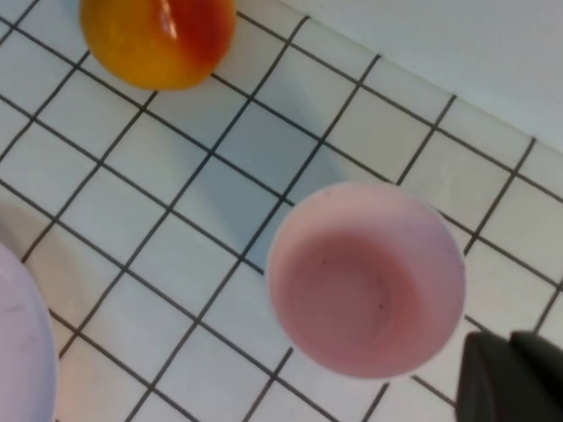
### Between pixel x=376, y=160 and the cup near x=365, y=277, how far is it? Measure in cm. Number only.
7.3

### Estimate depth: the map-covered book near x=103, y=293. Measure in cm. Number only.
Can't see any map-covered book

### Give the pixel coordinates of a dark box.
Not in view

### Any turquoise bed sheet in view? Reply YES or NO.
NO

